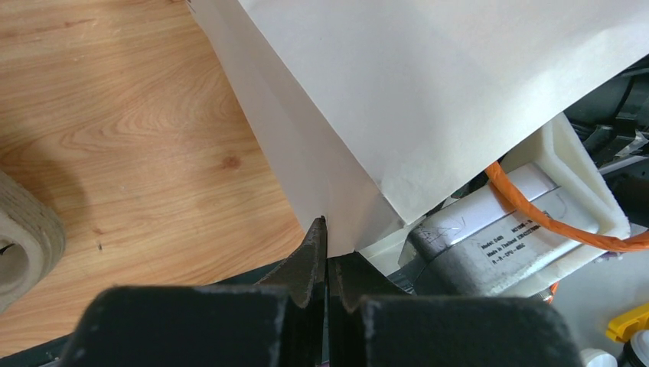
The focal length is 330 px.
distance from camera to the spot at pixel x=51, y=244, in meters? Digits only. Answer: 0.228
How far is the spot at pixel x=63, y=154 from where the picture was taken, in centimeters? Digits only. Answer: 26.9
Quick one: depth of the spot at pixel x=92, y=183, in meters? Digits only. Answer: 0.281
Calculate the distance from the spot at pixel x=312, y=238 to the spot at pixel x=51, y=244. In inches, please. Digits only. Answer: 8.7
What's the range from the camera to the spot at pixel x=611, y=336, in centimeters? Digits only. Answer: 57.4
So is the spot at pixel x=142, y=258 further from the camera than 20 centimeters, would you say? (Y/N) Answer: Y
